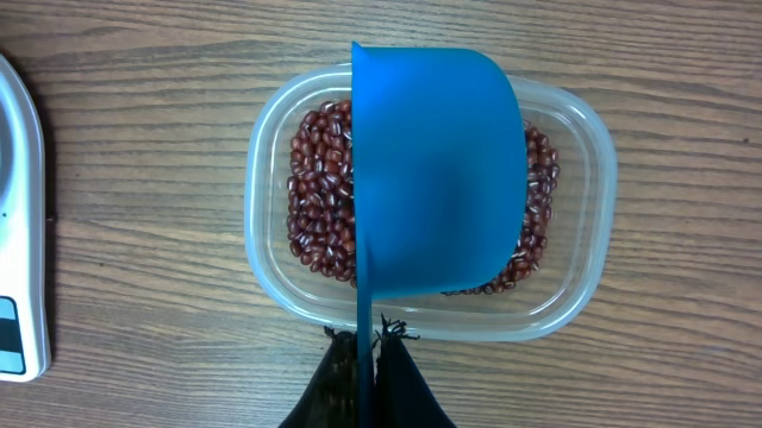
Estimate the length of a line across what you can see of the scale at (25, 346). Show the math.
Real size ≈ 18.2 cm
Edges: (25, 88), (25, 381)
Size in the image = 381 - 88 = 293 px
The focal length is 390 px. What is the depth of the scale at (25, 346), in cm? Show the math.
Depth = focal length · real size / size in the image = 390 · 18.2 / 293 = 24.2 cm
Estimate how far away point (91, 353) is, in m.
0.26
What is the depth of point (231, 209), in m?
0.24
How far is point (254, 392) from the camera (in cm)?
25.9
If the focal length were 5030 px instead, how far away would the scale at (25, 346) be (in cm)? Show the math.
Depth = focal length · real size / size in the image = 5030 · 18.2 / 293 = 312.4 cm
